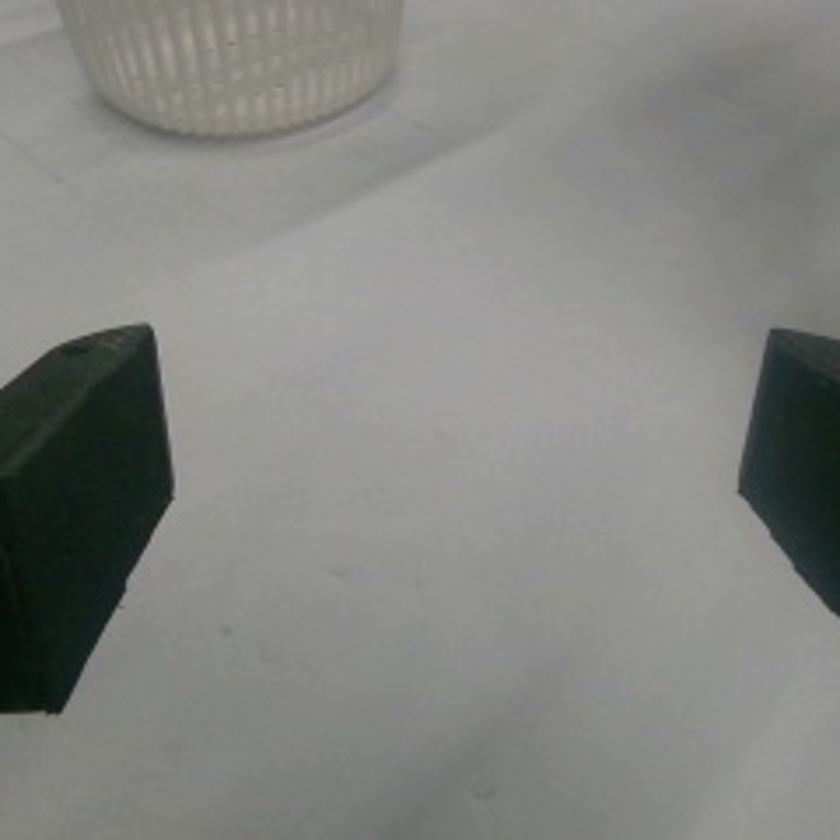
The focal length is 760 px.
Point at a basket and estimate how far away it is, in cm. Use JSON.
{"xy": [222, 68], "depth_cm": 25.8}
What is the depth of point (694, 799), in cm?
14.7
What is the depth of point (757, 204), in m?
0.279
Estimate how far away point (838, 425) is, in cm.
8.6
